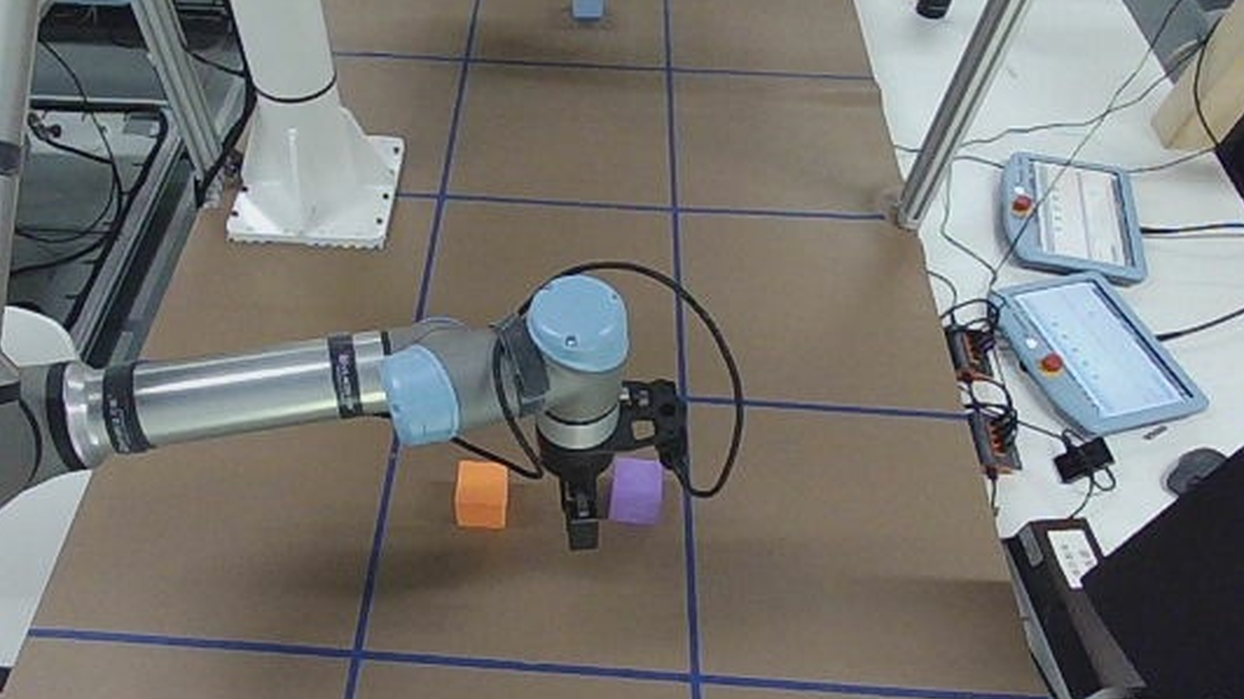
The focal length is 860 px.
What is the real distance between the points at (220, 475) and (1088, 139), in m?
1.737
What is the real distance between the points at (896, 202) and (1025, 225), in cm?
29.6
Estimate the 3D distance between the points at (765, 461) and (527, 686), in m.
0.447
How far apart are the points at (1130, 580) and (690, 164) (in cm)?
92.2
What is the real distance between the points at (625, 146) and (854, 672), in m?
0.978
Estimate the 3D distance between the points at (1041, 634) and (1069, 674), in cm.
6.1
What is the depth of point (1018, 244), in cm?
151.9
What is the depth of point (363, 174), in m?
1.448
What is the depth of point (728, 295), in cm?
134.7
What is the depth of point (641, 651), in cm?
102.2
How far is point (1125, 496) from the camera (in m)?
1.258
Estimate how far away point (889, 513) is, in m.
1.124
